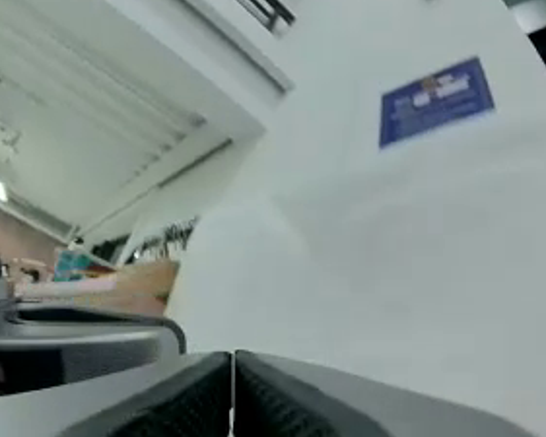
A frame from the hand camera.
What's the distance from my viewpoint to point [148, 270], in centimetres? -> Around 35.5 centimetres
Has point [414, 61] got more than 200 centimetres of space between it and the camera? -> No
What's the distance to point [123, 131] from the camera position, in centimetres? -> Around 209.2 centimetres
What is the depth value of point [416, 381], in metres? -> Around 0.434 metres
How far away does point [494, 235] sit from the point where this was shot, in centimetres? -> Around 45.6 centimetres
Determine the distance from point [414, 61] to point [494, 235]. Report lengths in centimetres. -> Around 63.8 centimetres
